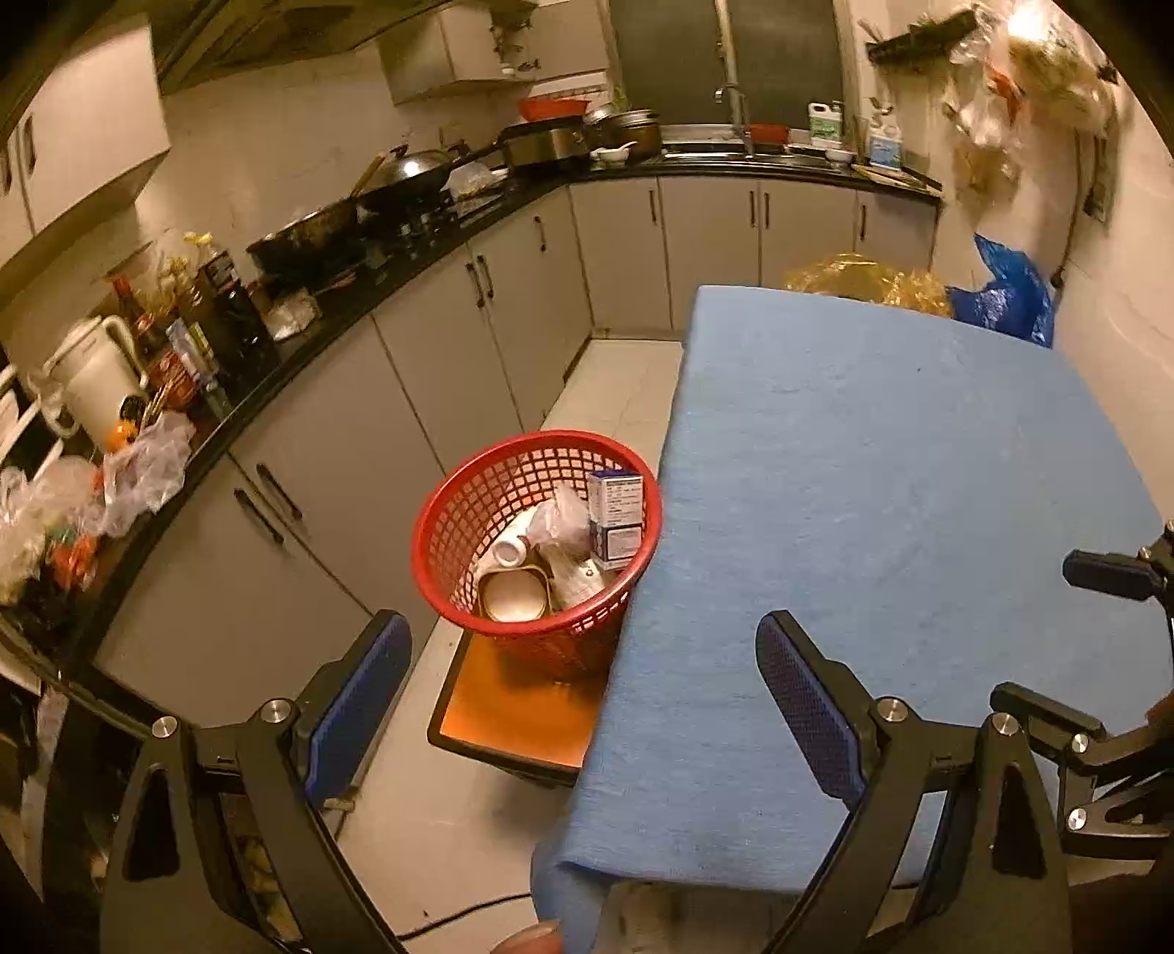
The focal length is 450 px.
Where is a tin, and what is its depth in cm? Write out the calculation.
Position in the image: (513, 593)
Edge pixels: (479, 596), (549, 591)
Size in pixels = sqrt((549 - 479)^2 + (596 - 591)^2) = 70 px
Actual size ≈ 6.5 cm
Distance from the camera = focal length * actual size / size in pixels = 450 * 6.5 / 70 = 41.8 cm
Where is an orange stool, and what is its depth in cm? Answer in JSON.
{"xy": [508, 712], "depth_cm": 41.7}
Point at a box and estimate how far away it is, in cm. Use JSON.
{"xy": [615, 516], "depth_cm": 35.8}
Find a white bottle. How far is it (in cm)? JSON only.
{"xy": [513, 542], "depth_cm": 37.4}
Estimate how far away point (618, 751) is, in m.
0.227
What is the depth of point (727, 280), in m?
1.587
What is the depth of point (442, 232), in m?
0.955
